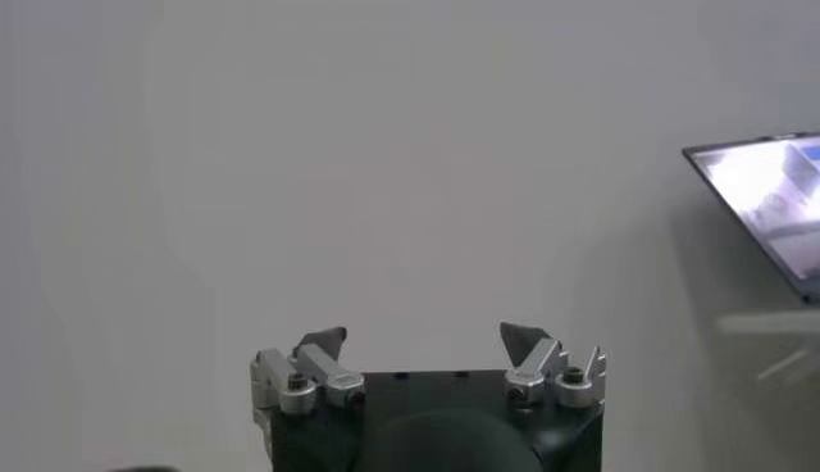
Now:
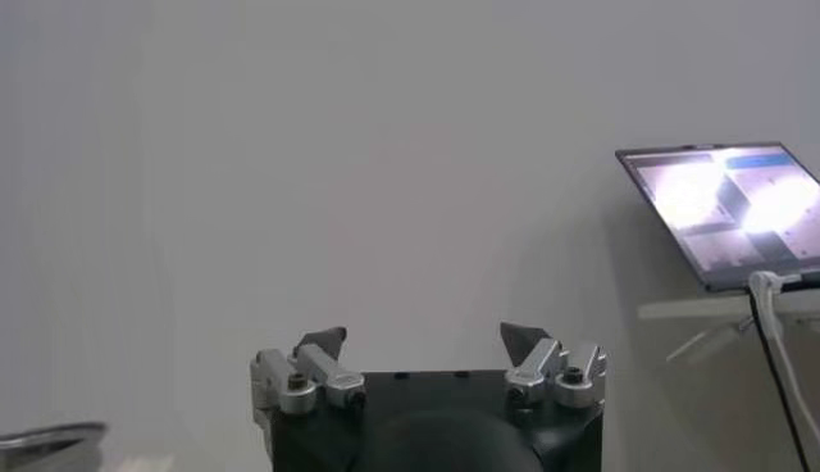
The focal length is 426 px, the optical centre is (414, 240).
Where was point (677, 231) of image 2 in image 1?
[759, 234]
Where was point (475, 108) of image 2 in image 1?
[525, 111]
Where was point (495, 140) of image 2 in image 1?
[547, 144]
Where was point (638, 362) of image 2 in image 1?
[717, 377]
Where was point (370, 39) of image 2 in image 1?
[412, 47]
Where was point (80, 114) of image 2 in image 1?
[133, 145]
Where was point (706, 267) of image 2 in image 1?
[800, 275]
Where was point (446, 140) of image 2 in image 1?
[495, 147]
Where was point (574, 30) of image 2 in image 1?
[627, 19]
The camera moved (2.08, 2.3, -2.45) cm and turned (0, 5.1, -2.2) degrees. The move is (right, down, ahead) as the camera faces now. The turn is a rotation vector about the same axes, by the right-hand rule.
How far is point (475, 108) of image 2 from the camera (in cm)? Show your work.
Same point in image 1: (525, 111)
Lens distortion: small
Corrected for the turn = (525, 111) rotated by (0, -5.1, 2.2) degrees = (490, 117)
Disparity in x = 490 − 475 = 15 px
Pixels from centre = 490 − 414 = 76 px
Depth = (focal length × move right − pixels from centre × move ahead) / disparity = (426 × 2.08 − 76 × (-2.45)) / 15 = (886.08 − (-186.2)) / 15 = 1072.28 / 15 = 71.5 cm
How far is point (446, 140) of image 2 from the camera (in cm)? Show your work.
Same point in image 1: (495, 147)
Lens distortion: small
Corrected for the turn = (495, 147) rotated by (0, -5.1, 2.2) degrees = (460, 151)
Disparity in x = 460 − 446 = 14 px
Pixels from centre = 460 − 414 = 46 px
Depth = (focal length × move right − pixels from centre × move ahead) / disparity = (426 × 2.08 − 46 × (-2.45)) / 14 = (886.08 − (-112.7)) / 14 = 998.78 / 14 = 71.3 cm
